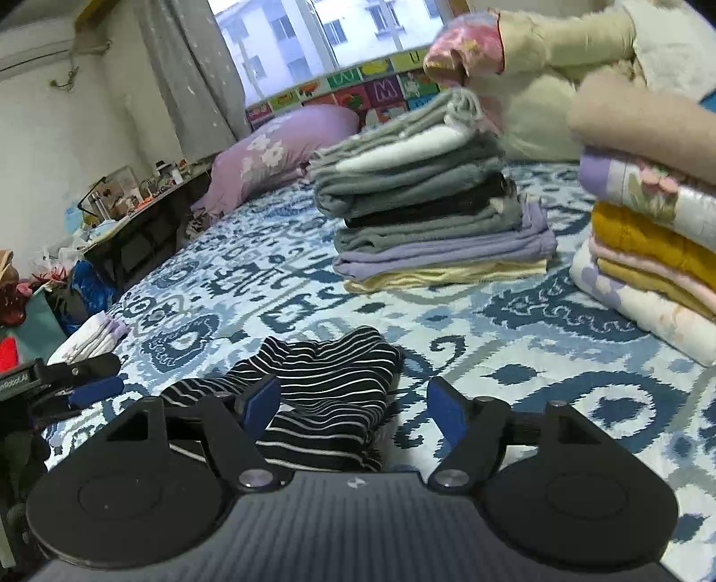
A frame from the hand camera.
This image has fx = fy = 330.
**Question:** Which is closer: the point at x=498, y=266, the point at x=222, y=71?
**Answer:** Checking the point at x=498, y=266 against the point at x=222, y=71, the one with less depth is the point at x=498, y=266.

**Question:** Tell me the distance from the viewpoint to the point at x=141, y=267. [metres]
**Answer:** In camera coordinates, the point at x=141, y=267 has a depth of 1.75 m.

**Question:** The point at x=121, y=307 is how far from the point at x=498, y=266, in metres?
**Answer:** Taking depth into account, the point at x=498, y=266 and the point at x=121, y=307 are 0.95 m apart.

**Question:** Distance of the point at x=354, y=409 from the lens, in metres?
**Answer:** The camera depth at the point at x=354, y=409 is 0.26 m.

